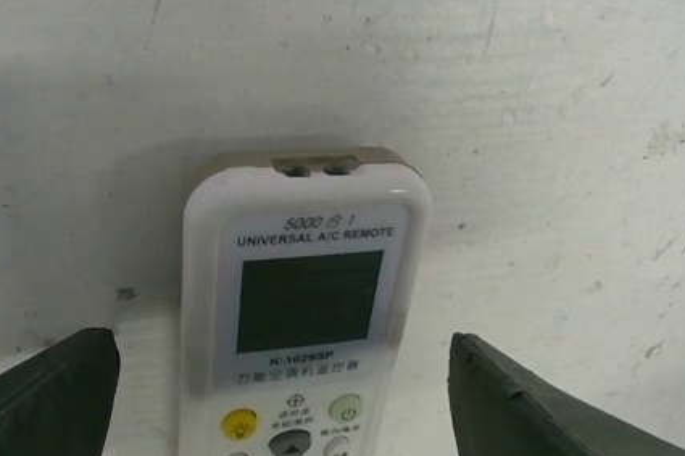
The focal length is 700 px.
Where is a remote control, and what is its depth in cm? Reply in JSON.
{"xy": [305, 223], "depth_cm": 13.1}
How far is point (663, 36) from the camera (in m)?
0.159
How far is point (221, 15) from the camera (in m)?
0.127
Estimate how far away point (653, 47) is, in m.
0.160
